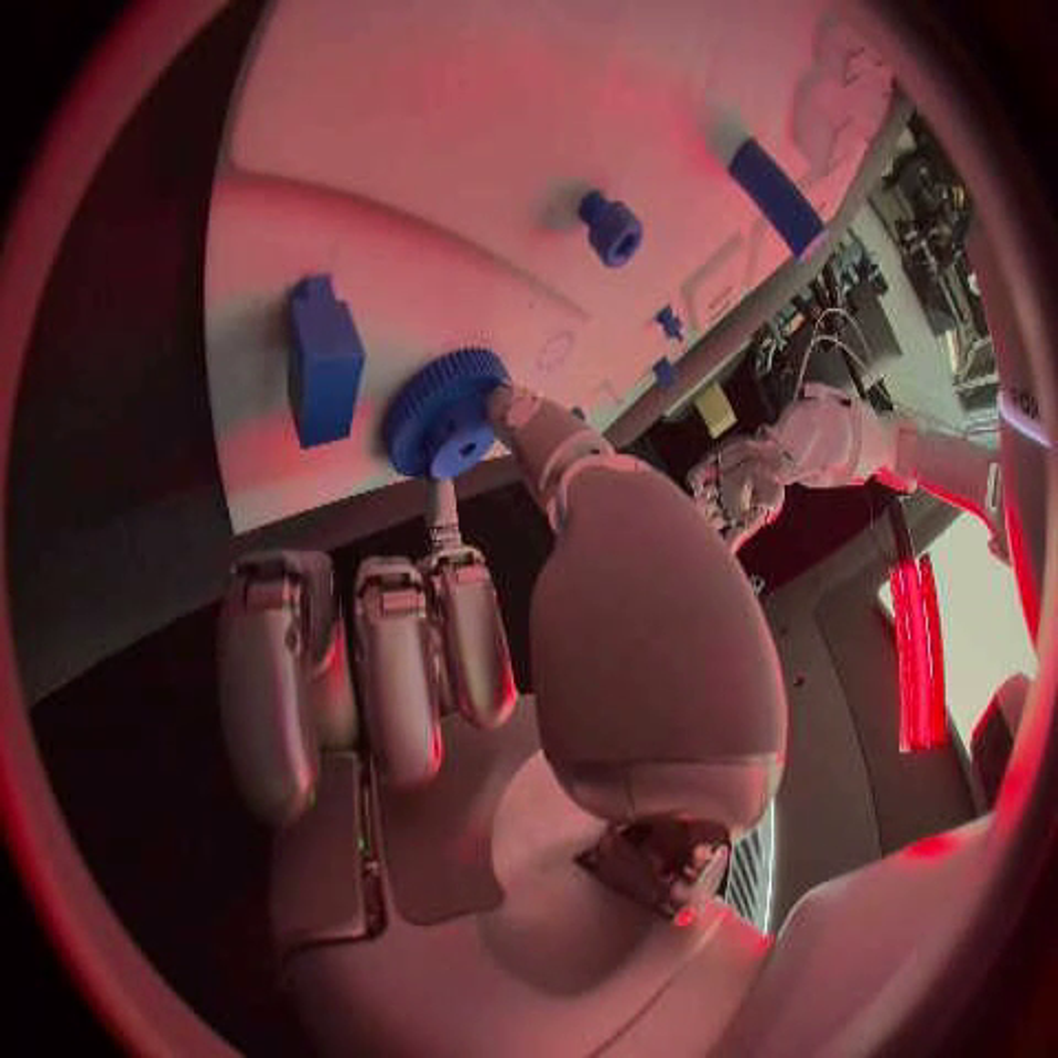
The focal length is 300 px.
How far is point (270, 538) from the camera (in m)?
0.117
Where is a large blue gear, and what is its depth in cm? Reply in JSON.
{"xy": [439, 419], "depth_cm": 10.6}
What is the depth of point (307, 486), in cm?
10.8
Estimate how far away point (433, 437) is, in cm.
10.8
